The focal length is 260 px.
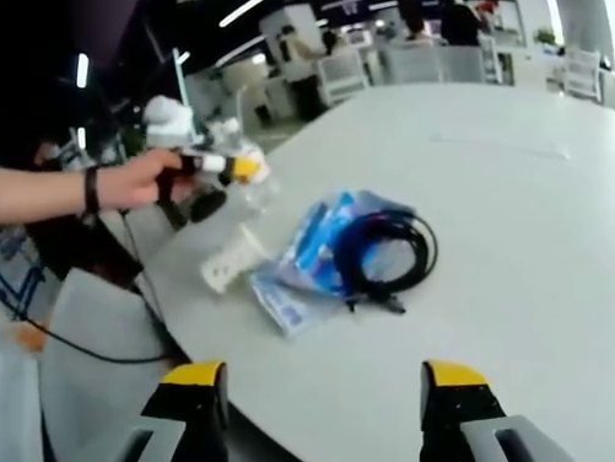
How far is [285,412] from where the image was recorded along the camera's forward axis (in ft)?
0.63

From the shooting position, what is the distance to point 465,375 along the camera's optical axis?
75mm

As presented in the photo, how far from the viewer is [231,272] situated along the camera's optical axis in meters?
0.31

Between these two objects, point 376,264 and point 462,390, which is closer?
point 462,390

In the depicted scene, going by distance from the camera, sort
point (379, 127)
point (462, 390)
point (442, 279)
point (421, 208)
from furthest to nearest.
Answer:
point (379, 127)
point (421, 208)
point (442, 279)
point (462, 390)

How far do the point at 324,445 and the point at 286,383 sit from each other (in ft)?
0.24

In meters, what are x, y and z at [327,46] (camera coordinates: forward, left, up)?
(2.590, -0.217, 2.259)

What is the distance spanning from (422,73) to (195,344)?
1.23 metres

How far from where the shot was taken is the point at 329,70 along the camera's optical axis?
2.44 metres

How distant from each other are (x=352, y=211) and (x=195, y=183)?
238 mm

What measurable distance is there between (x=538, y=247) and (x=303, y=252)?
0.28 m

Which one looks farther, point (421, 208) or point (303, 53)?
point (303, 53)

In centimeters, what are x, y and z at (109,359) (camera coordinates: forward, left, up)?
(24.6, 27.2, -16.8)

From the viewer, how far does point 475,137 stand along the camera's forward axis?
0.43 m

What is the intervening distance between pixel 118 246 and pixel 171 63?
4.965 ft

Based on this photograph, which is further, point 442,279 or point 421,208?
point 421,208

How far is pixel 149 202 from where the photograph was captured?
1.023 ft

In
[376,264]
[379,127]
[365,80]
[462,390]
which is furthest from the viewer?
[365,80]

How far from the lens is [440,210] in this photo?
1.040 ft

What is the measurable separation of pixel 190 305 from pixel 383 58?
210.24 inches

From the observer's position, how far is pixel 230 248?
30.9cm

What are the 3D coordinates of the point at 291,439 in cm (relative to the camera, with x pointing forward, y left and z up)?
(17.0, 1.5, -17.7)

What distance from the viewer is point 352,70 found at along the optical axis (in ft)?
7.97
